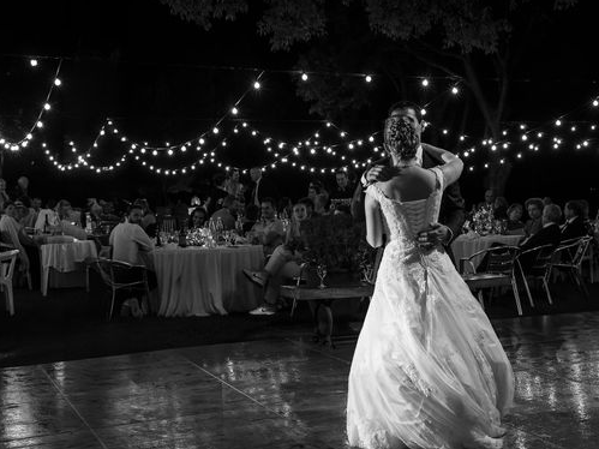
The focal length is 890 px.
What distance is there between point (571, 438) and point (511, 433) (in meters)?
0.30

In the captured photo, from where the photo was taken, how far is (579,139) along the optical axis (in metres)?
22.4

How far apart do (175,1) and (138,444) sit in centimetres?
1023

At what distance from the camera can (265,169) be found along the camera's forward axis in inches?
1073

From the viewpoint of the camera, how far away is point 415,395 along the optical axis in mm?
4298

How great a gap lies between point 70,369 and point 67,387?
0.65m

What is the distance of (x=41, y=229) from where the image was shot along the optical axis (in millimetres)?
13127

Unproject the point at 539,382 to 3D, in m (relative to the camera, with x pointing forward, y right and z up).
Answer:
(6.16, 1.65, -1.08)

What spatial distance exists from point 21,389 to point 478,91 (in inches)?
538

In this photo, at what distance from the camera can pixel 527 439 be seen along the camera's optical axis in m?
4.68

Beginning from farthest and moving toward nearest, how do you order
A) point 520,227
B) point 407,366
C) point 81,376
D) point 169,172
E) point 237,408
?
point 169,172 > point 520,227 > point 81,376 > point 237,408 > point 407,366

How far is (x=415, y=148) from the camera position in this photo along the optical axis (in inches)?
182

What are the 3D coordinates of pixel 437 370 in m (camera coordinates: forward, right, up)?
(4.29, 0.66, -0.70)

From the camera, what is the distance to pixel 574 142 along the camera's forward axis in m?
22.4

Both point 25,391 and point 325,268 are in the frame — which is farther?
point 325,268

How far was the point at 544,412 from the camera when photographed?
528 cm

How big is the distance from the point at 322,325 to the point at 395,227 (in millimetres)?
3271

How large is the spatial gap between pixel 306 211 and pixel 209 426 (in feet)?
18.3

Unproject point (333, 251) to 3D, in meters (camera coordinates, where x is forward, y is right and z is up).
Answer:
(7.70, 0.29, -0.23)

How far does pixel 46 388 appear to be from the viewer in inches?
244

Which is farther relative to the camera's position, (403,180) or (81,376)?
(81,376)

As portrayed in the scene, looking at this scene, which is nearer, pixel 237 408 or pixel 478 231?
pixel 237 408

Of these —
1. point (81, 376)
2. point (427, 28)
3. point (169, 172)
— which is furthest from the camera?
point (169, 172)
